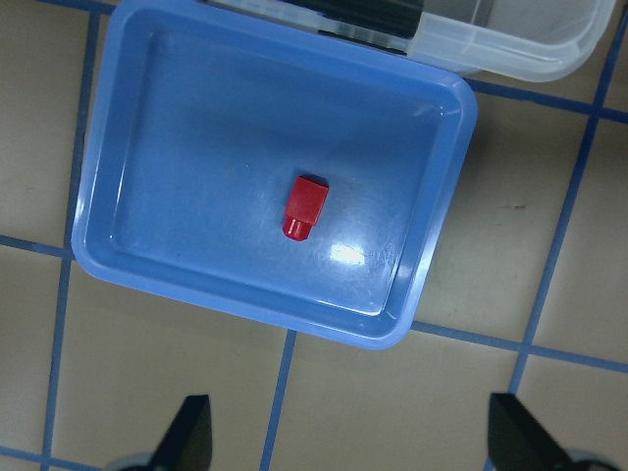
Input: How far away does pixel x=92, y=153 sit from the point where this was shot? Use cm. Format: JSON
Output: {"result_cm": 37.9}
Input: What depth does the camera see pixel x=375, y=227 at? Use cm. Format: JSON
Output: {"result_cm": 41.8}
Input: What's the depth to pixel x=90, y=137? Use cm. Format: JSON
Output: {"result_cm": 37.7}
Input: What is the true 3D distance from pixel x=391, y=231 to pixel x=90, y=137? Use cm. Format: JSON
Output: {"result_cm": 27.1}
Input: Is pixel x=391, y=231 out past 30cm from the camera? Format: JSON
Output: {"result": true}
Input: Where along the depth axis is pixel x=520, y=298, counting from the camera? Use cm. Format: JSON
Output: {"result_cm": 43.5}
